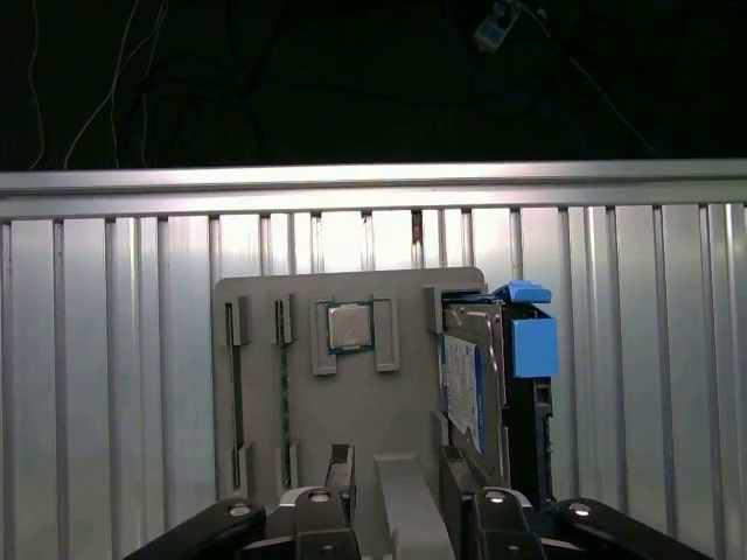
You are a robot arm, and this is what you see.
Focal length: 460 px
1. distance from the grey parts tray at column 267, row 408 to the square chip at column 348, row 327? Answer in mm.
88 millimeters
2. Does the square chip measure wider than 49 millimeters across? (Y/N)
N
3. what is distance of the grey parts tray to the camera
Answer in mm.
350 millimeters
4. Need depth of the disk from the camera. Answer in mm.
277 millimeters
